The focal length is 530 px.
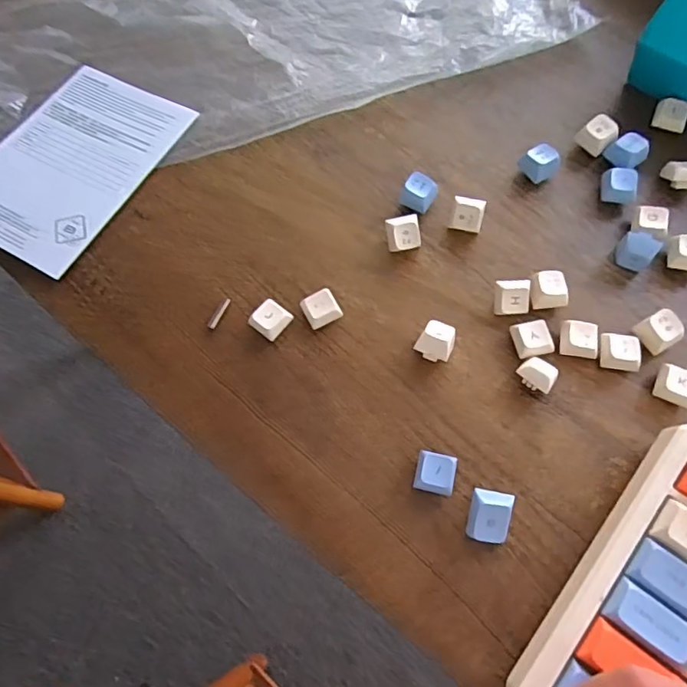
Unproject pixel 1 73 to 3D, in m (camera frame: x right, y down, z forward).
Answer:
(-0.234, -0.185, 0.365)

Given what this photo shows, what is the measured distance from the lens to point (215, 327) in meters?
0.294

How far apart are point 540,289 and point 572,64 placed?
0.182 m

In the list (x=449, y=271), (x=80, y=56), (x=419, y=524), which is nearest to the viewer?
(x=419, y=524)

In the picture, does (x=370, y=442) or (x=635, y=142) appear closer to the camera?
(x=370, y=442)

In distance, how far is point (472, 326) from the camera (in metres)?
0.285

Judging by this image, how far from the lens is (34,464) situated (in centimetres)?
104.4

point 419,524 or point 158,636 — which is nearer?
point 419,524

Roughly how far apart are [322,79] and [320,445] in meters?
0.244

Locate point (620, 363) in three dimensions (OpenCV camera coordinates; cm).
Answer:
(13.8, 1.0, 26.5)

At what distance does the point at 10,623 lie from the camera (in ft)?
2.928

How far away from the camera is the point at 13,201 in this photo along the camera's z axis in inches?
12.91

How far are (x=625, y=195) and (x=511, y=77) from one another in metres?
0.115

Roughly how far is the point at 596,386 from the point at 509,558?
97mm

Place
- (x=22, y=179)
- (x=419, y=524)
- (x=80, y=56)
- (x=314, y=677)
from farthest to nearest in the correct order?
(x=314, y=677) > (x=80, y=56) > (x=22, y=179) > (x=419, y=524)

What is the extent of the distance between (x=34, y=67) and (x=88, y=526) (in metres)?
0.850

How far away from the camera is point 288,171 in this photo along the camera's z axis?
33.3cm

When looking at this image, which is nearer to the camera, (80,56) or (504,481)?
(504,481)

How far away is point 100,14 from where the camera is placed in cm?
38.3

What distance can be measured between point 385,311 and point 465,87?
0.170 meters

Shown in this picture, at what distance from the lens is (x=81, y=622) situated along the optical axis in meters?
0.916

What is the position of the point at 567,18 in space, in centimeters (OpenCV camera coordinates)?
(14.8, -21.4, 35.1)

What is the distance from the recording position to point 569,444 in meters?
0.260
